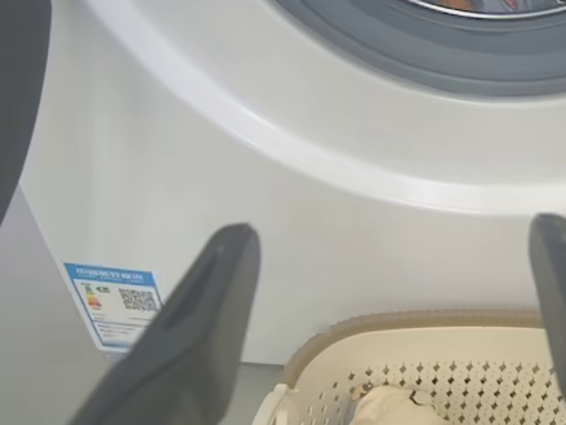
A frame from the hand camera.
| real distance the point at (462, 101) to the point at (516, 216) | 0.082 m |
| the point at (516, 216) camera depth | 0.376 m |
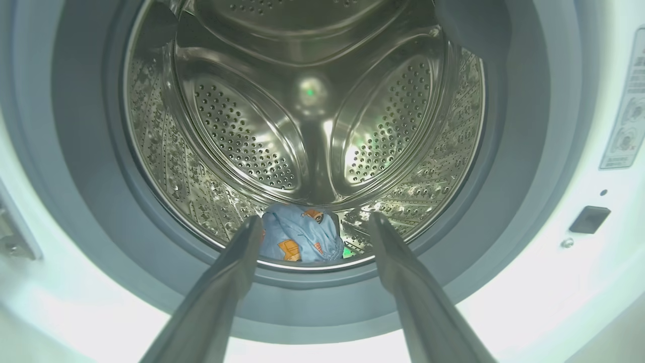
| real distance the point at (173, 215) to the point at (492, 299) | 0.294 m |
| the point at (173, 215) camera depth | 0.228 m |
